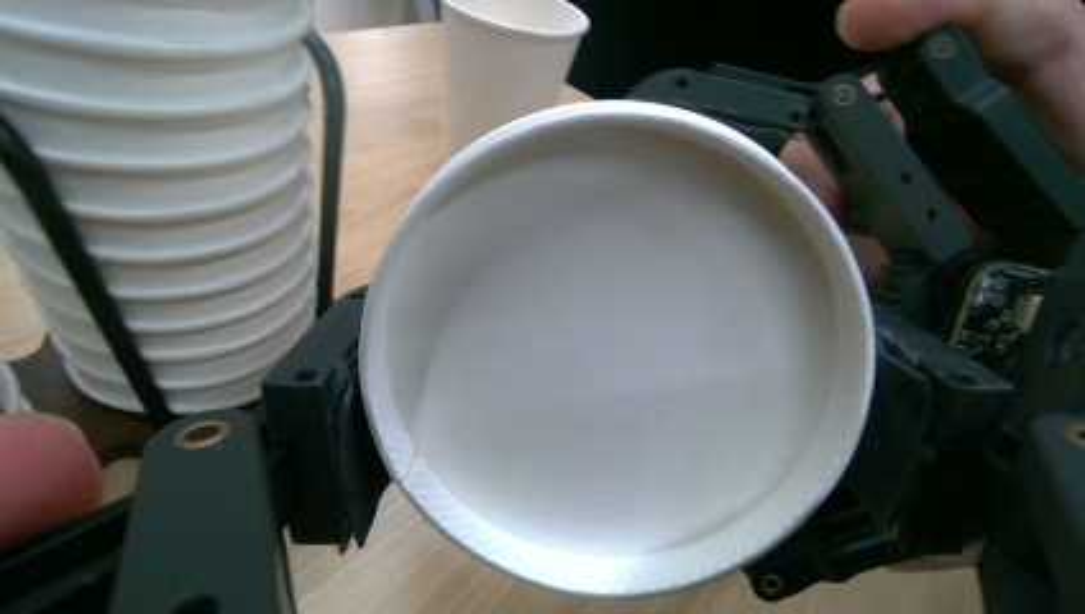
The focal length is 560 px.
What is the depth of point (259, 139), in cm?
15.2
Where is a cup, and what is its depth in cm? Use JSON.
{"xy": [615, 346], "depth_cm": 8.0}
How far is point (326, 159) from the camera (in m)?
0.183
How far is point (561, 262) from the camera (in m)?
0.078
